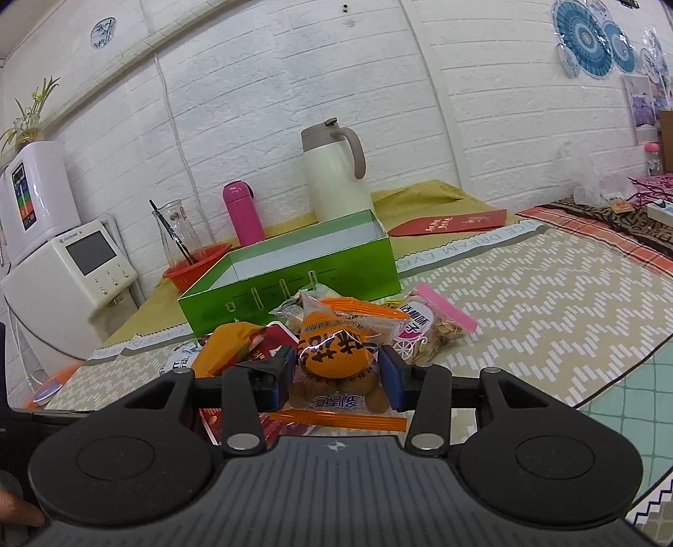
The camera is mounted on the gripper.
Tell me the distance from the camera to the spot at column 330, row 146. A rough figure will do.
=> 63 cm
Depth to the orange bun packet located at column 336, row 357, please. A rough figure will do.
=> 13 cm
100 cm — is the spot at column 487, row 43 closer than that to the camera? Reply YES or NO.
=> YES
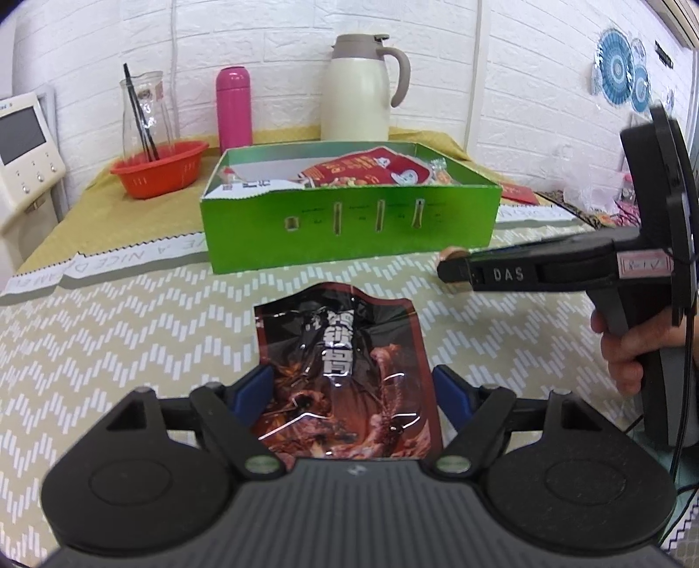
Tell me the distance from the camera to the red basket located at column 160, row 168. A rough figure will do.
=> 41 cm
Depth to the dark red snack packet located at column 345, row 372, please. A rough figure will do.
=> 15 cm
100 cm — is the spot at column 230, row 41 closer than that to the camera? Reply YES or NO.
=> YES
